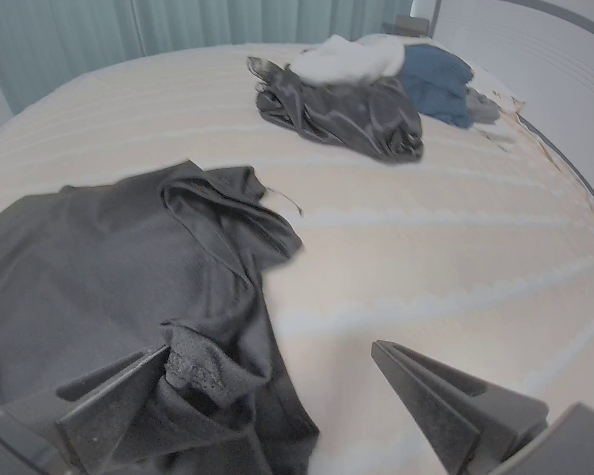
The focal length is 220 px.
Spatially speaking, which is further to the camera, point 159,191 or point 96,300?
point 159,191

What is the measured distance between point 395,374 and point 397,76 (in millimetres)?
359

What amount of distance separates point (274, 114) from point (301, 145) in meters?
0.07

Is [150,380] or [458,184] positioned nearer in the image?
[150,380]

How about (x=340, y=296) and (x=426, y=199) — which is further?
(x=426, y=199)

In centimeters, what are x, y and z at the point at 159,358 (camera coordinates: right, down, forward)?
(-5.6, 5.2, 7.5)

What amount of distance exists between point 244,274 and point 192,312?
3.4cm

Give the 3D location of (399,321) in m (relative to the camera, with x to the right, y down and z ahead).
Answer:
(0.063, 0.050, 0.125)

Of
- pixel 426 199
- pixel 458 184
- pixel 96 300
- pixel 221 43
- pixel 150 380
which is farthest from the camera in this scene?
pixel 221 43

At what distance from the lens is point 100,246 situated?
0.11 metres

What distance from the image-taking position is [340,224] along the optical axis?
0.17m

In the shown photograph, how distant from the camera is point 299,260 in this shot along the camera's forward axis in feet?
0.47

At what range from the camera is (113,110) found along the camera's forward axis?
0.30 m

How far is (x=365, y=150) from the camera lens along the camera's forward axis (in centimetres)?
22.4

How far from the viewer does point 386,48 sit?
0.805 ft

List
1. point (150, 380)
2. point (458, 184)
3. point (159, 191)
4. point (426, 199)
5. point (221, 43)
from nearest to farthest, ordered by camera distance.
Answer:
point (150, 380) → point (159, 191) → point (426, 199) → point (458, 184) → point (221, 43)

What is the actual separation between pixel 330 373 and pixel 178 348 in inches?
2.98

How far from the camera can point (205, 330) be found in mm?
89

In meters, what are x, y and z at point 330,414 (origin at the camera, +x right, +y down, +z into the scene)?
(0.019, 0.086, 0.091)

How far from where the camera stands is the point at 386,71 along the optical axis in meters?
0.25

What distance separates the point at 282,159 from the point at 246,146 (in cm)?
4.6

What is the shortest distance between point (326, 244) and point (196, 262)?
8.7 cm

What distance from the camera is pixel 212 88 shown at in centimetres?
34.7
